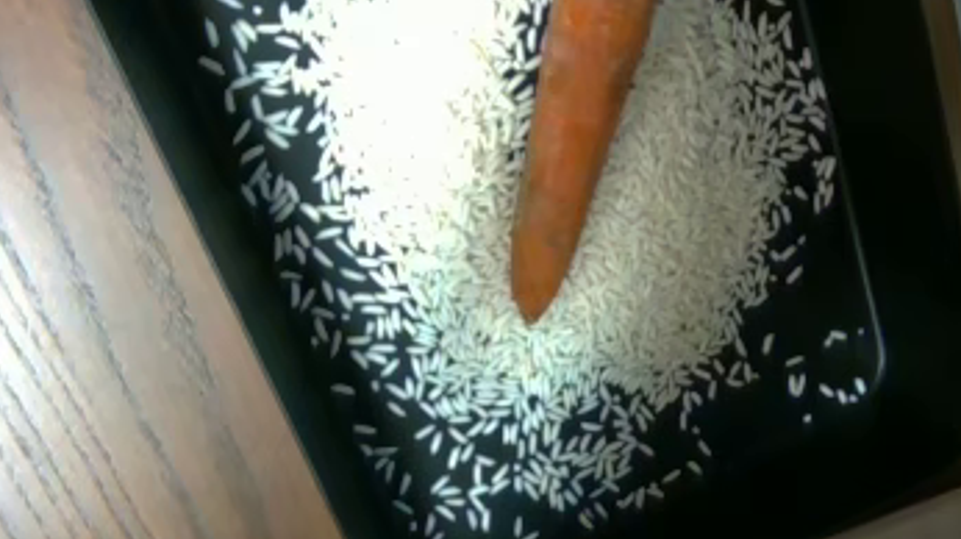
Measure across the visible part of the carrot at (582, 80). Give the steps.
Physical span ≈ 2.3 cm
Edge pixels: (541, 72), (628, 89)
Span in pixels = √((628 - 541)² + (89 - 72)²) = 89 px
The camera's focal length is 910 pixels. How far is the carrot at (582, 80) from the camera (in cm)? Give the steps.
Depth = focal length × physical span / span in pixels = 910 × 2.3 / 89 = 23.5 cm
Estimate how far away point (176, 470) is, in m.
0.245
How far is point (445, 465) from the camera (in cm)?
26.4
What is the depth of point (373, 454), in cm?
25.7
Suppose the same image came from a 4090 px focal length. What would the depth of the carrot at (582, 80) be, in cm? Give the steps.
Depth = focal length × physical span / span in pixels = 4090 × 2.3 / 89 = 105.7 cm
